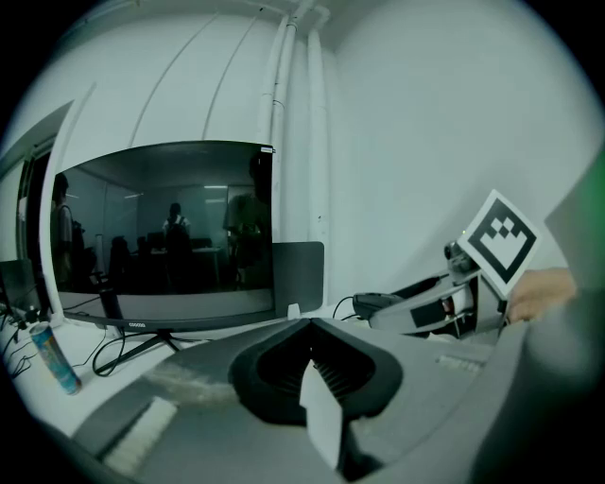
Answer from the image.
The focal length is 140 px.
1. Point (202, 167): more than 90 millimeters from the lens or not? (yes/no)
Yes
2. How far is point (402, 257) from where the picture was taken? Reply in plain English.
I'd estimate 487 millimeters.
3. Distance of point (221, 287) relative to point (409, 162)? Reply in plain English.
About 692 millimeters.
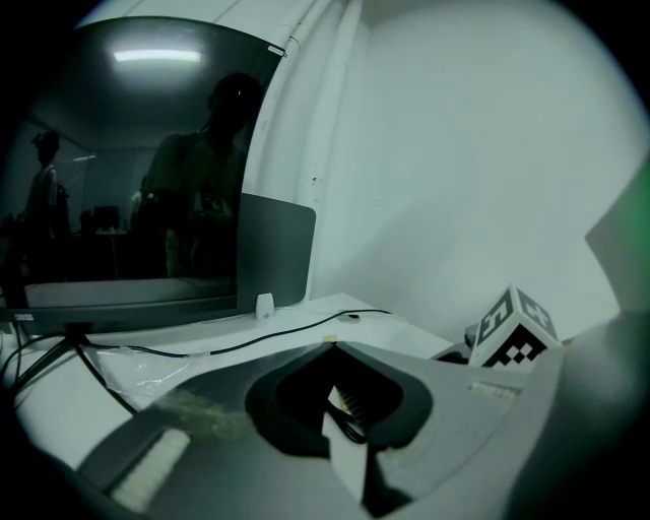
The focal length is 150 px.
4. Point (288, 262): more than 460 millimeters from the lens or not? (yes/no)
No
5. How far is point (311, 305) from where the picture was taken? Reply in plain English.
I'd estimate 415 millimeters.
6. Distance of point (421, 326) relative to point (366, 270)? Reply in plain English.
About 283 millimeters.
